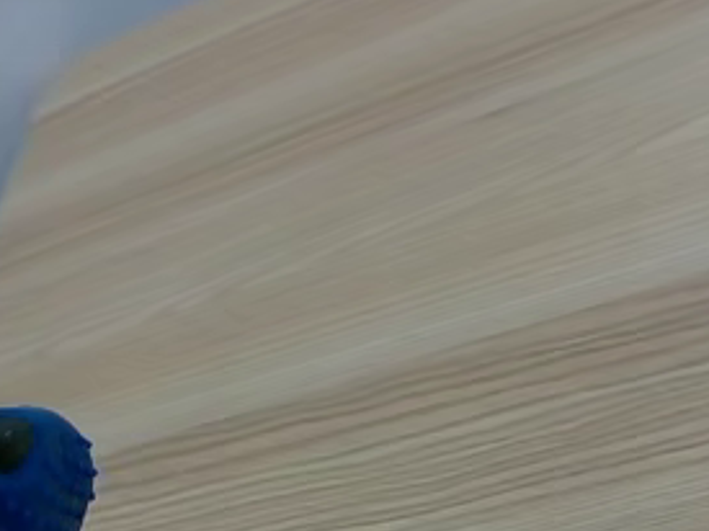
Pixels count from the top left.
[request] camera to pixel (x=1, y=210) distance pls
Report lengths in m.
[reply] Approx. 0.622 m.
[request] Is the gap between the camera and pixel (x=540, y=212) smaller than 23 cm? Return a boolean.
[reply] False
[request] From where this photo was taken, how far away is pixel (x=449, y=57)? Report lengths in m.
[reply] Approx. 0.515 m.
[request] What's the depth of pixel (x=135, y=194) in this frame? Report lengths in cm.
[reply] Approx. 56.3 cm.
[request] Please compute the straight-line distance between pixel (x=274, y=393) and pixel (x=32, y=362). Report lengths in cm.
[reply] Approx. 15.5 cm.
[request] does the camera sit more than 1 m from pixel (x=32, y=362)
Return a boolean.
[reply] False
